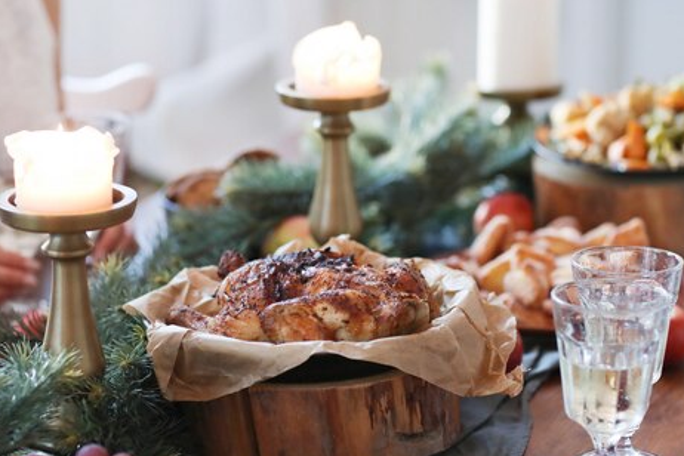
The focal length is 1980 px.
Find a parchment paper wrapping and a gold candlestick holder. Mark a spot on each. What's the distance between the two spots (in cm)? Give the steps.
Parchment paper wrapping: pixel (421, 356), depth ≈ 144.0 cm
Gold candlestick holder: pixel (70, 270), depth ≈ 143.5 cm
Offset in the image plane ≈ 26.2 cm
Depth offset = 144.0 - 143.5 = 0.5 cm
Total distance = √(offset in the image plane² + depth offset²) = √(26.2² + 0.5²) = 26.2 cm
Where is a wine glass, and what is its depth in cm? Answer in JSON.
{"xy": [607, 385], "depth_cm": 137.5}
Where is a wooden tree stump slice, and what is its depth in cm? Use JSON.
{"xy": [327, 424], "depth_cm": 144.5}
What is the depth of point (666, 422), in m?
1.553
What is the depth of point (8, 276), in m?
1.868
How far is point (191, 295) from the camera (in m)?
1.576
